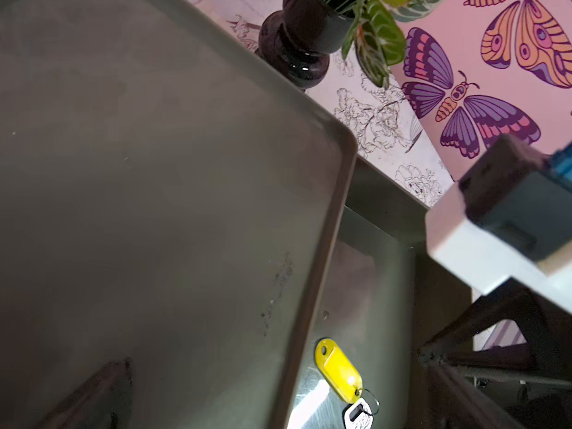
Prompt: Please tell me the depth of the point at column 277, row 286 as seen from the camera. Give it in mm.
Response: About 160 millimetres

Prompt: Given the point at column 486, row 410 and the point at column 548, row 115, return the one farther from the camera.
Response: The point at column 548, row 115

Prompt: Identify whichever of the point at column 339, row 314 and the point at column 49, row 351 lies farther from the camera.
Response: The point at column 339, row 314

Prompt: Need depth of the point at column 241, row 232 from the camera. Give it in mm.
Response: About 159 millimetres

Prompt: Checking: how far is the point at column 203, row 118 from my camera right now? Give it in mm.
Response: About 167 millimetres

